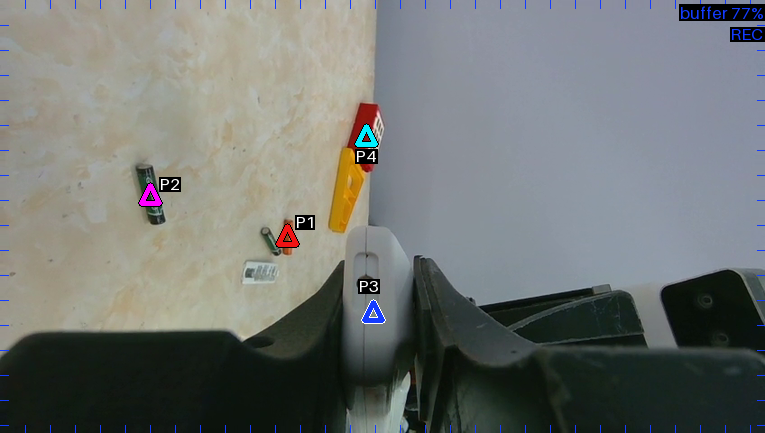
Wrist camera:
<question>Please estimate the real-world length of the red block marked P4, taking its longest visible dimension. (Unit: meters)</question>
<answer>About 0.105 m.</answer>
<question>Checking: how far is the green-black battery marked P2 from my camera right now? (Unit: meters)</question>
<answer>About 0.269 m.</answer>
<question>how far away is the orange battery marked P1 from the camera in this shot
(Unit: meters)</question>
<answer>About 0.477 m.</answer>
